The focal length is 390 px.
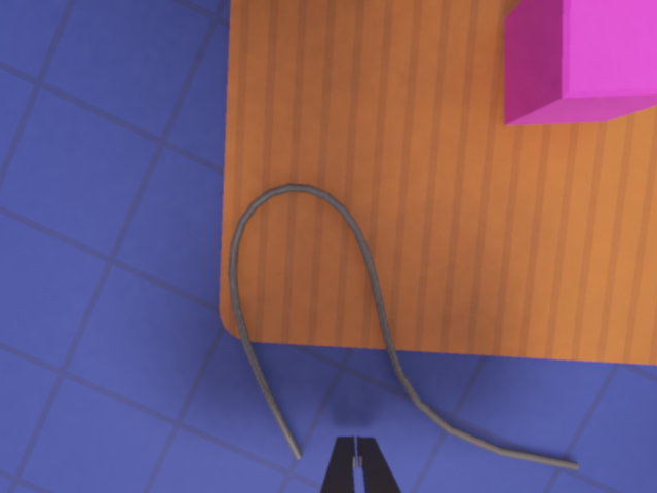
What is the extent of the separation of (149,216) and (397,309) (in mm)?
116

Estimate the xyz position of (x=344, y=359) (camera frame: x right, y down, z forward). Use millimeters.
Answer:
(7, 51, 175)

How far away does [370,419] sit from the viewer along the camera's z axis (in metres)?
0.178

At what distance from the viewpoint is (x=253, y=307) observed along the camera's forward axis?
0.172 metres

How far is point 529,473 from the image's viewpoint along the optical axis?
18.1cm

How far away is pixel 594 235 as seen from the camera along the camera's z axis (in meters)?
0.170

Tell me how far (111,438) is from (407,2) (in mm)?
231

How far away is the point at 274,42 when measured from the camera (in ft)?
0.531

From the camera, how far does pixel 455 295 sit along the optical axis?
17.2cm

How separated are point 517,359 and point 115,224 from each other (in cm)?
18.9

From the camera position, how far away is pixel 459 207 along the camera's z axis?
16.8cm

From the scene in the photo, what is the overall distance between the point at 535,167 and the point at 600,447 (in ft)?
0.436

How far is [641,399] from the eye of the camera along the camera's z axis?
0.178m

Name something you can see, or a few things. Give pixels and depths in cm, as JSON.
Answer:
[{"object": "block", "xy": [596, 59], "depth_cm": 12.2}]

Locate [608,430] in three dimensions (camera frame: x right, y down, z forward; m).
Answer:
(0.129, 0.085, 0.179)
